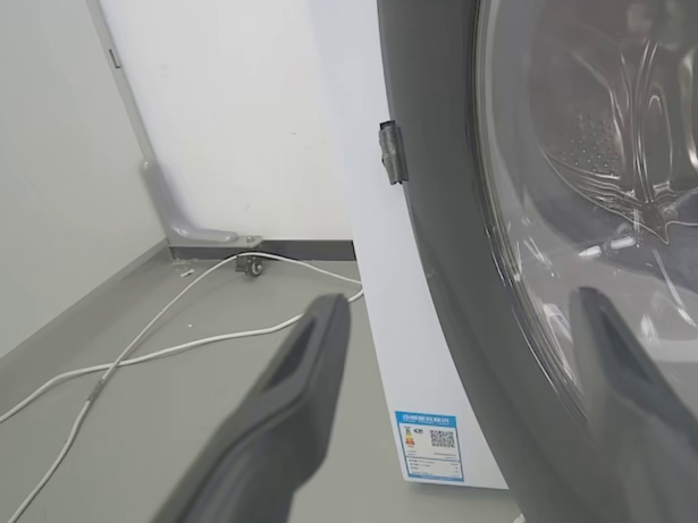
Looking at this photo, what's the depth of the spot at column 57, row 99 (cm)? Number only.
108.2
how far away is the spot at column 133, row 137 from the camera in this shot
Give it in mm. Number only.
1243
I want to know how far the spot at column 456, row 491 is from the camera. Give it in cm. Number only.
66.8
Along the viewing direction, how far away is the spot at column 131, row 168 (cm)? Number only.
124.9
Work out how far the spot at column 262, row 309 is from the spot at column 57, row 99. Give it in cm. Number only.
49.8
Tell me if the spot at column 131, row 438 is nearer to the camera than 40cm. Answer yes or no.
no
